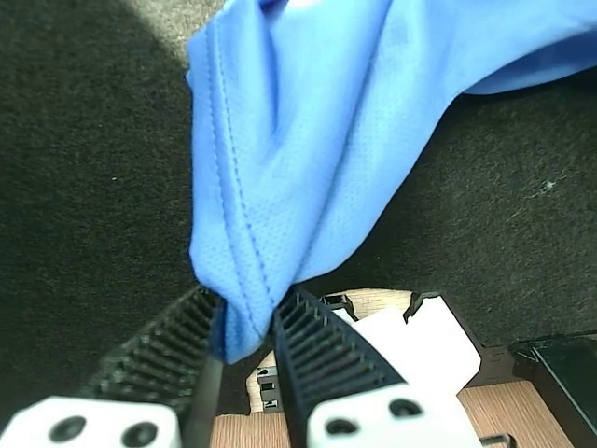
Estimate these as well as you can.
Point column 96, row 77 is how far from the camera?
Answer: 0.172 metres.
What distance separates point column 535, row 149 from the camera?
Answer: 0.216 metres.
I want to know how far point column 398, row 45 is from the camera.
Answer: 0.135 metres.
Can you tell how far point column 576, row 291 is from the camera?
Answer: 0.268 metres.
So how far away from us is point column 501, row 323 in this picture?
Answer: 0.279 metres.
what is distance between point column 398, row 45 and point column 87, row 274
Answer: 0.179 metres.
